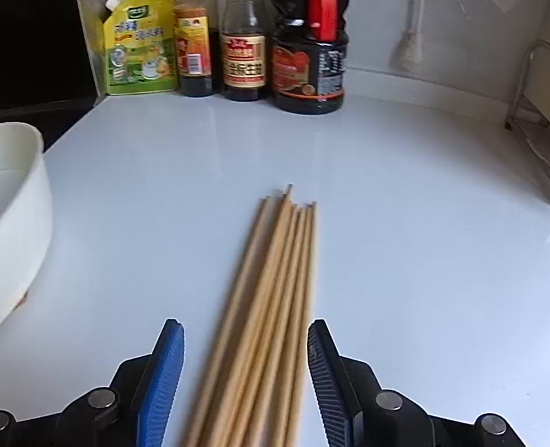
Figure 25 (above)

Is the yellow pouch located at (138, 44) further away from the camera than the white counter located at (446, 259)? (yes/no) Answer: yes
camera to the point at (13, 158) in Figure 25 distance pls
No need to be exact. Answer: Approximately 13 inches.
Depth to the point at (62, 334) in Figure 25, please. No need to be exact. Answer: The depth is 8 inches.
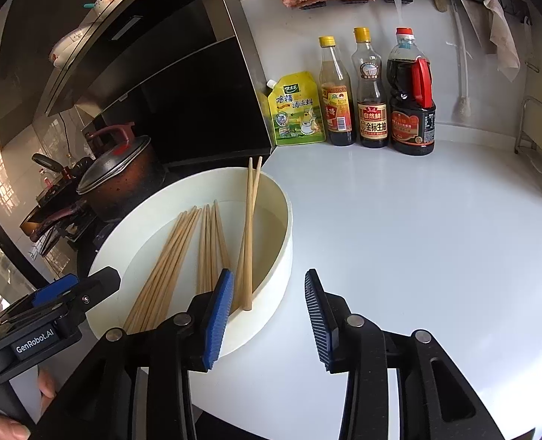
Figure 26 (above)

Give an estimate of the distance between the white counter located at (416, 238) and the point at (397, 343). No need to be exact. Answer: Roughly 9 inches.
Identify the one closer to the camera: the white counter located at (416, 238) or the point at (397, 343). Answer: Closer: the point at (397, 343)
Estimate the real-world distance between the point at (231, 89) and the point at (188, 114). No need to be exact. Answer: roughly 6 inches
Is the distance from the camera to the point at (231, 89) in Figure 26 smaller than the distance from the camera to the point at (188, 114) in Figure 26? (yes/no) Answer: yes
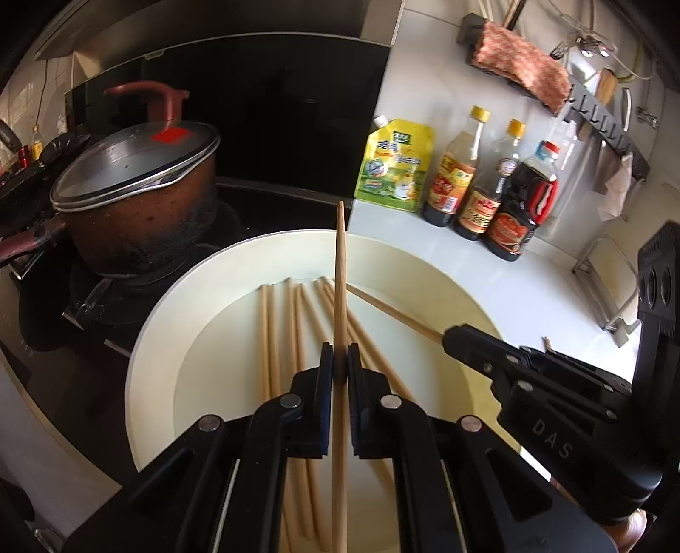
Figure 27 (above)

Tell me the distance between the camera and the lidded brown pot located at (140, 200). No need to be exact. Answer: 6 inches, roughly.
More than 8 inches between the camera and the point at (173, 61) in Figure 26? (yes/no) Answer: yes
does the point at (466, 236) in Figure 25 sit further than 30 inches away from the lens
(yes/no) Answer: no
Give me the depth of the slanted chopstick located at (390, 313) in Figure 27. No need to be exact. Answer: Around 10 inches.
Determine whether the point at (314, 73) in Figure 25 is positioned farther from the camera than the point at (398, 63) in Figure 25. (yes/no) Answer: no
